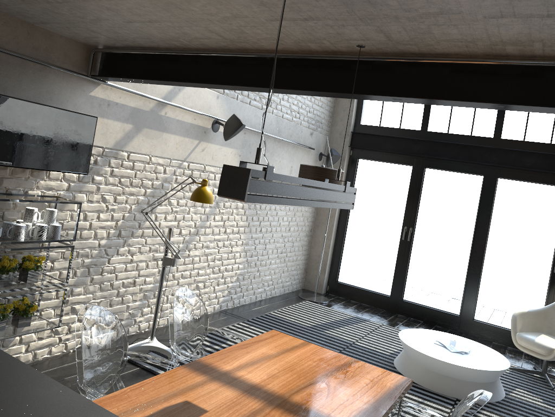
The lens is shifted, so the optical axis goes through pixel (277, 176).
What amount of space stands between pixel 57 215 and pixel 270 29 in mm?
2302

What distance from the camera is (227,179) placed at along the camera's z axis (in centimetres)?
170

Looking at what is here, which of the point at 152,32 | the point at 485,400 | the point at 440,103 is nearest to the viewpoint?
the point at 485,400

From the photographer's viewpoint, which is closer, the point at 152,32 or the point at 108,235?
the point at 152,32

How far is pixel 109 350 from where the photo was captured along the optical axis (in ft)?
7.86

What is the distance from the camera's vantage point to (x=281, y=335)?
3.06 metres

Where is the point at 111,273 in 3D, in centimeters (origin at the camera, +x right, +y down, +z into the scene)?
(-147, 85, 425)

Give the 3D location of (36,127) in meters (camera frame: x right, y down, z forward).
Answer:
(-1.52, -0.31, 3.02)

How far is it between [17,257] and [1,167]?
0.66 m

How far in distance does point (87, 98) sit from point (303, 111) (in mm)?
3688

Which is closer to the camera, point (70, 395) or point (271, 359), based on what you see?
point (70, 395)

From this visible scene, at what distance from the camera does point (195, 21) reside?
259 cm

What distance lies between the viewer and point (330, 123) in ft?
25.6

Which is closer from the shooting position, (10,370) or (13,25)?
(10,370)

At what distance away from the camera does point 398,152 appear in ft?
23.9

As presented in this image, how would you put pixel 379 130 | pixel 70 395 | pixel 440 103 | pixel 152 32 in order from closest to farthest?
pixel 70 395, pixel 440 103, pixel 152 32, pixel 379 130

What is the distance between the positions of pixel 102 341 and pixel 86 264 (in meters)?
1.79

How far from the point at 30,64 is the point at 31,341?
2073 mm

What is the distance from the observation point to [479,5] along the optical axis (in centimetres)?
176

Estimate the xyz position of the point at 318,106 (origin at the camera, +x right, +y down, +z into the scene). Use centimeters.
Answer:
(62, -107, 731)

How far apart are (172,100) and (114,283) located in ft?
5.80

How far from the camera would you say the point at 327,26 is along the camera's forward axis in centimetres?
229

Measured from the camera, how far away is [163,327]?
16.3ft
